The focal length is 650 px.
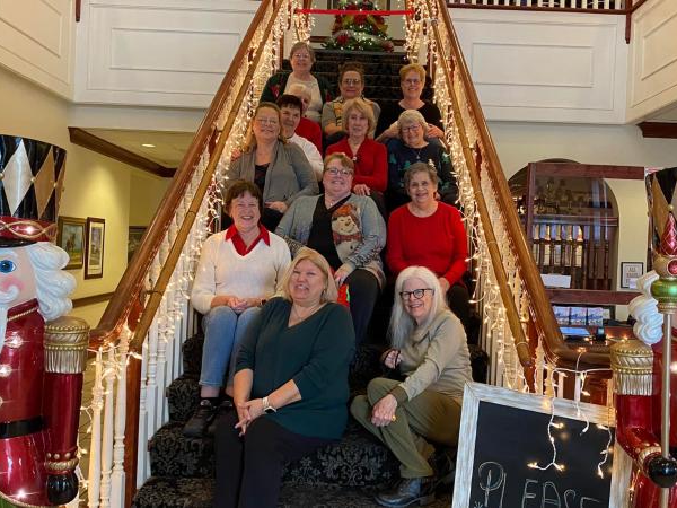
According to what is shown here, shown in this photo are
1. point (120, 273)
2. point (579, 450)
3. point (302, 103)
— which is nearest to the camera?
point (579, 450)

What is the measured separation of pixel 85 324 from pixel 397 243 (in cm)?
199

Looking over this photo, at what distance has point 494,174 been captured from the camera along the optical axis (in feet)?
9.82

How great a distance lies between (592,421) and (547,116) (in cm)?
503

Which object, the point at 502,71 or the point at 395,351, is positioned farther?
the point at 502,71

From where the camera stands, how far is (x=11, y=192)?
5.19ft

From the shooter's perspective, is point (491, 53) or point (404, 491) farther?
point (491, 53)

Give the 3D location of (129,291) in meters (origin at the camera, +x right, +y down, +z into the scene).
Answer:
(-0.71, 0.13, 2.22)

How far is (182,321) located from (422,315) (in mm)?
1140

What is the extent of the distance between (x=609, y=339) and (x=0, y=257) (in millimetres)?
3269

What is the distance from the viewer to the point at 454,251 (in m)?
3.31

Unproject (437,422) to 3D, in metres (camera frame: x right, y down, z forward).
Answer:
(0.37, 0.64, 2.44)

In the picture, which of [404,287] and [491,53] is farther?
[491,53]

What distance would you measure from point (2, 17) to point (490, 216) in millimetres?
4226

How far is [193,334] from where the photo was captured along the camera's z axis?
3241 mm

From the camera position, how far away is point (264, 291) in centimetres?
297

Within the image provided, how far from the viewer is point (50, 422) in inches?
64.8

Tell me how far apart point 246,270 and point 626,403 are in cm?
181

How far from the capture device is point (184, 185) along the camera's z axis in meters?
2.89

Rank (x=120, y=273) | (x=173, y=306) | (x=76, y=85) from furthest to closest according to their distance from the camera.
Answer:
(x=120, y=273) > (x=76, y=85) > (x=173, y=306)

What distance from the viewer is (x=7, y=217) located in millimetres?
1587

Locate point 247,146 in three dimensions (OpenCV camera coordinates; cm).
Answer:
(-62, -74, 447)

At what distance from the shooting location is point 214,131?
360 cm
